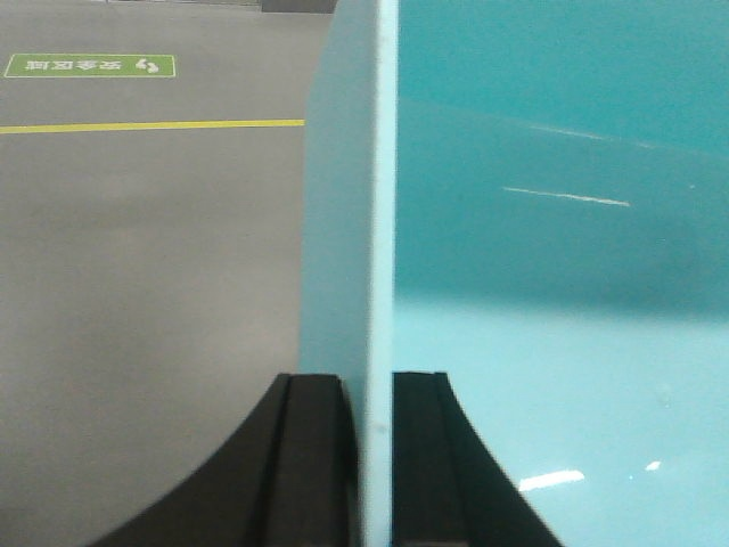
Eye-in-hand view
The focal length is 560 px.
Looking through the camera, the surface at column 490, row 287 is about 22.5 cm away.
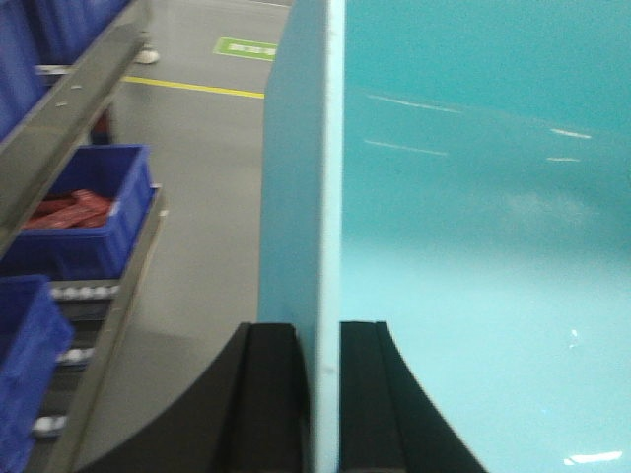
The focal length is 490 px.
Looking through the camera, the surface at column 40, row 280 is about 92.7 cm away.
